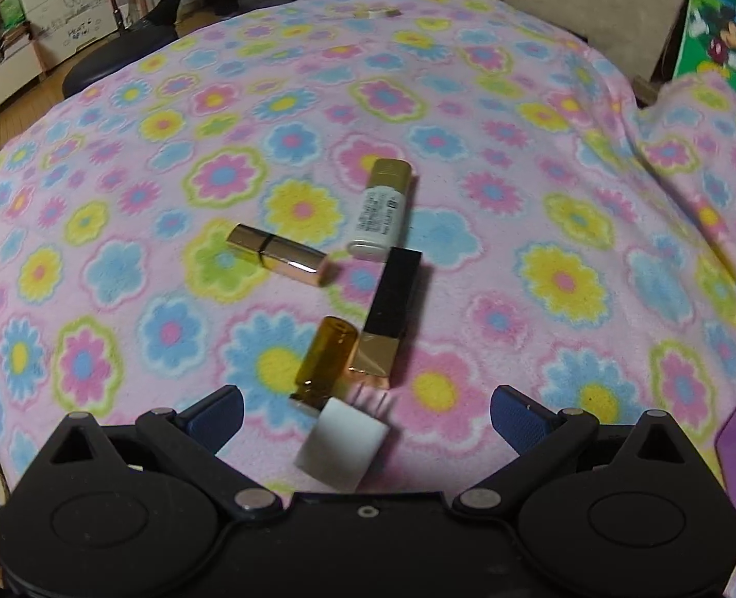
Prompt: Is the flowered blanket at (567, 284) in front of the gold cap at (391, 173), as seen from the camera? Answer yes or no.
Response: Yes.

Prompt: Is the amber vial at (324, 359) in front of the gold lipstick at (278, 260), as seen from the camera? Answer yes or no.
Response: Yes.

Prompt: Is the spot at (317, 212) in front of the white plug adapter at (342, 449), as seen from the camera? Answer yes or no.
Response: No.

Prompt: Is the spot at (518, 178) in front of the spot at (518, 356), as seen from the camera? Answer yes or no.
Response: No.

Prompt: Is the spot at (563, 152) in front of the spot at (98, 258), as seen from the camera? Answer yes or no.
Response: No.

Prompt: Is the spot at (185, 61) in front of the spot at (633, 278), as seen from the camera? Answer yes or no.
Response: No.

